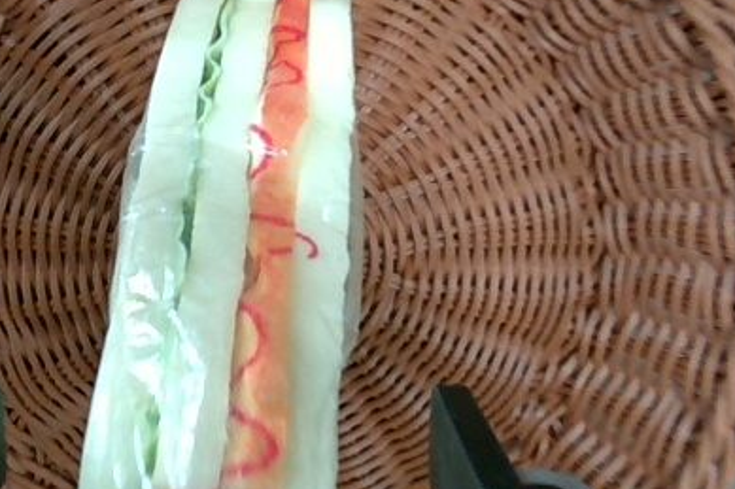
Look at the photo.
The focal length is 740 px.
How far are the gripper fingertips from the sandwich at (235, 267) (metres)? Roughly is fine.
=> 0.03 metres
